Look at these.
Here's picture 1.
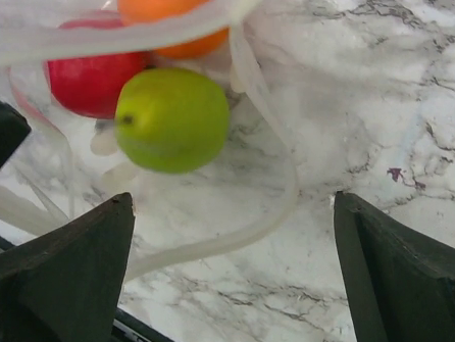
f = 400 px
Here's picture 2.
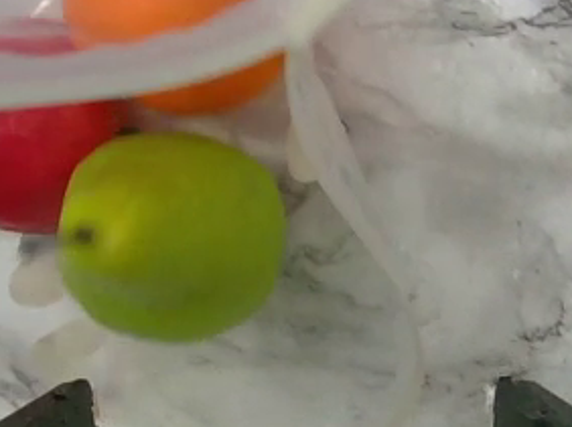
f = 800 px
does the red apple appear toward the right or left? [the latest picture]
Left.
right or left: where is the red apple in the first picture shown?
Left.
